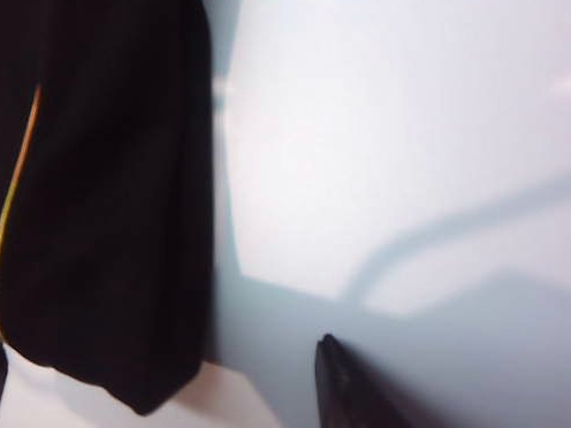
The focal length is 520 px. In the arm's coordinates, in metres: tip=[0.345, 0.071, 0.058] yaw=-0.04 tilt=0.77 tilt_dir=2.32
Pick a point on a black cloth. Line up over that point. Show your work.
Black cloth: pixel (129, 183)
Going straight down, the gripper lands at: (252, 307)
Error right in the picture ≈ -0.024 m
Error up in the picture ≈ 0.028 m
Picture right, in the arm's axes = (cos(yaw), sin(yaw)) = (cos(-0.04), sin(-0.04)) = (0.999, -0.040)
Picture up, in the arm's axes = (-sin(yaw), cos(yaw)) = (0.040, 0.999)
Move = error right · picture right + error up · picture up = -0.024 · (0.999, -0.040) + 0.028 · (0.040, 0.999) = (-0.023, 0.029) m
New position = tip + move = (0.345, 0.071) + (-0.023, 0.029) = (0.322, 0.100) m
Length of the move = √((-0.023)² + 0.029²) = 0.037 m
Lined up before moving (within 0.02 m)? 0.037 ≥ 0.02, so no
